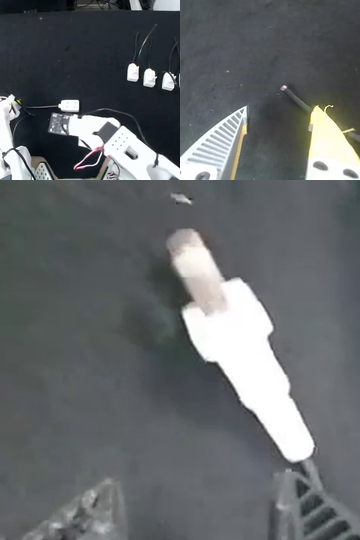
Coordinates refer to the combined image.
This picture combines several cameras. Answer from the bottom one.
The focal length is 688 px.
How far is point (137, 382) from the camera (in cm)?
14.7
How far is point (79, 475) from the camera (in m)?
0.148
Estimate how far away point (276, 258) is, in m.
0.148
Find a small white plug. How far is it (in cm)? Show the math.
Location: (240, 349)
Opposite edges: (181, 230), (297, 461)
Apparent size = sqrt((297 - 181)**2 + (461 - 230)**2) = 258 px
True size ~ 5.6 cm
Distance = focal length * true size / apparent size = 688 * 5.6 / 258 = 14.9 cm
